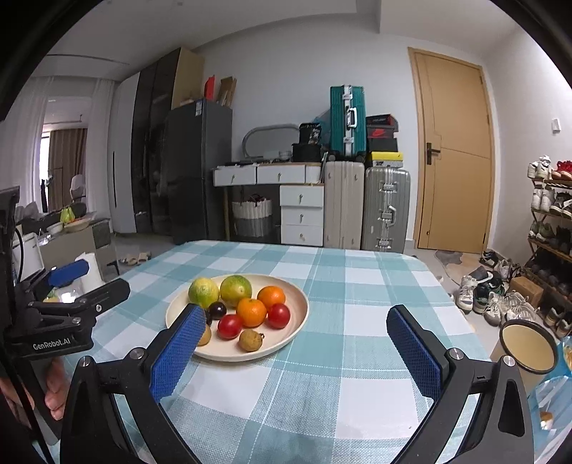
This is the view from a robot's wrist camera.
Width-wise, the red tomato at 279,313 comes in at 1 inch.
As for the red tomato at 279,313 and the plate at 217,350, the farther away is the red tomato.
